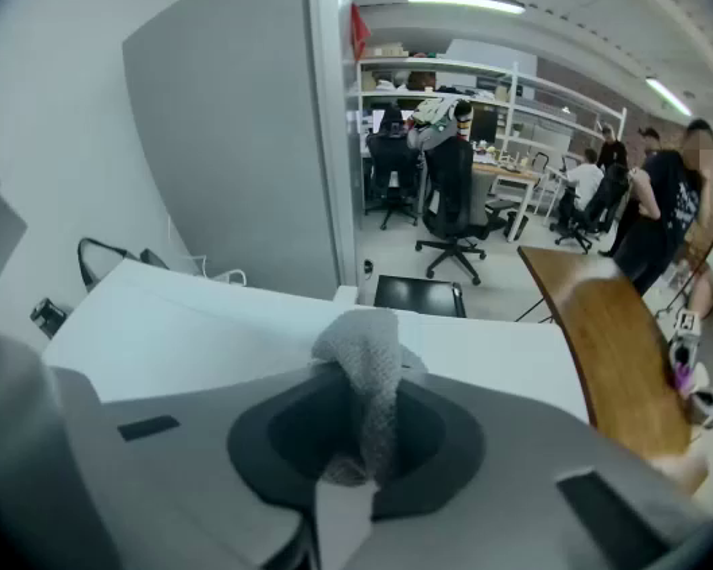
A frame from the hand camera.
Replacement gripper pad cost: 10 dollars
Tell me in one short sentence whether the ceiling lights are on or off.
The ceiling lights are on.
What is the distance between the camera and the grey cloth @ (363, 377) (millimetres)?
91 mm
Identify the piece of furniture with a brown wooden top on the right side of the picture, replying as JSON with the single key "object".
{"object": "table"}
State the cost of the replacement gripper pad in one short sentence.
The replacement gripper pad costs 10 dollars.
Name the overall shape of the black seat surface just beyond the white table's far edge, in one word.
Rectangular
